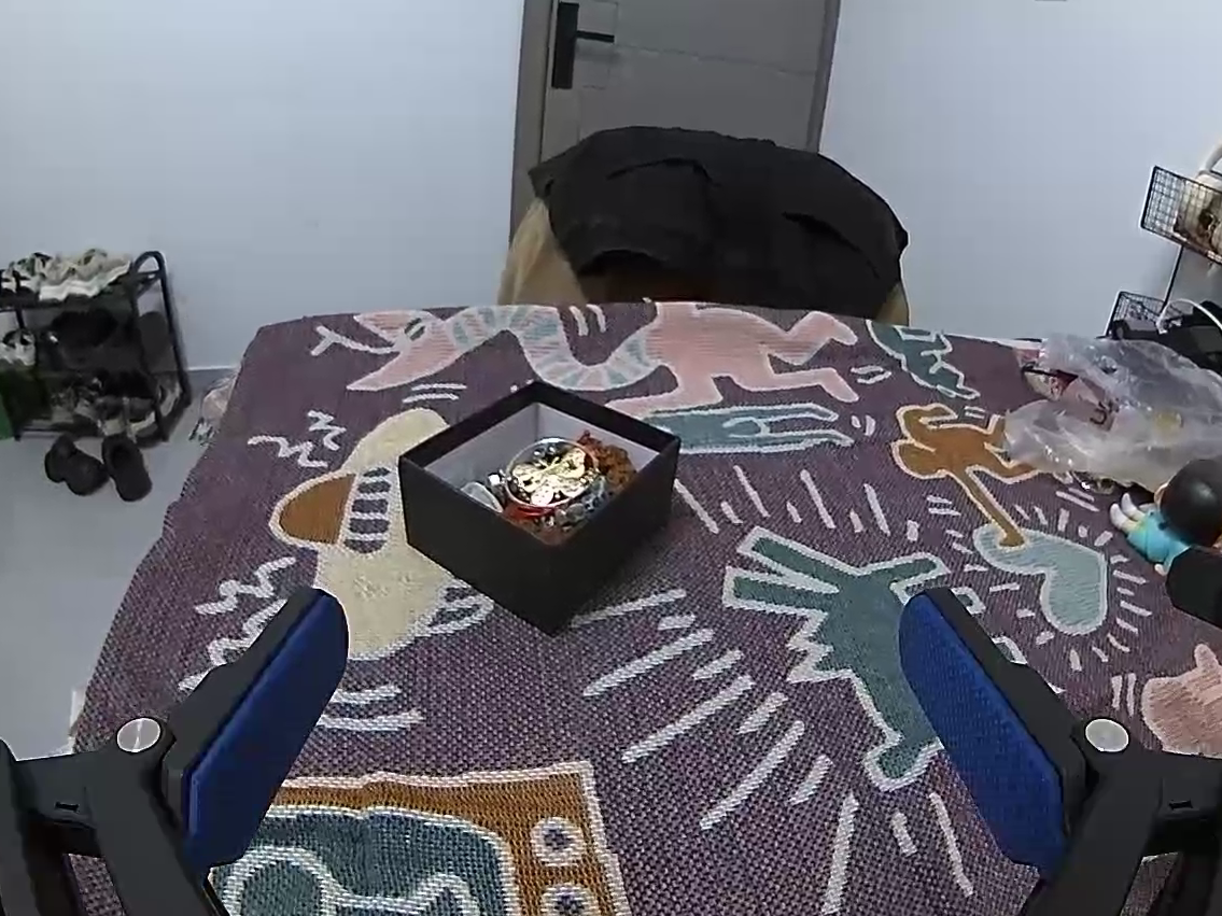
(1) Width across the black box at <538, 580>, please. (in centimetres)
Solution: 12.1 centimetres.
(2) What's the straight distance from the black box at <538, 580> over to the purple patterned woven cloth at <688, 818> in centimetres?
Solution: 12.6 centimetres.
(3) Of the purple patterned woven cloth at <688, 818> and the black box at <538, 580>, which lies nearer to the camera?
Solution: The purple patterned woven cloth.
